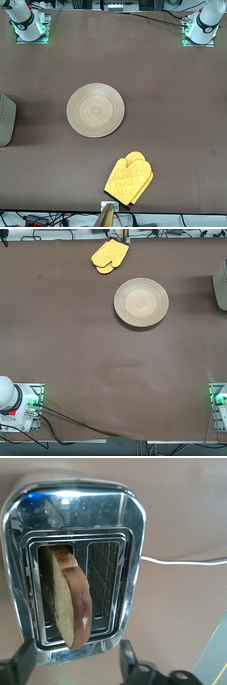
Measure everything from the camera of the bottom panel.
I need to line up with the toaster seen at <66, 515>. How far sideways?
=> Left by 1.3 cm.
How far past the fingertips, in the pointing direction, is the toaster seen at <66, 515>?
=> 2.9 cm.
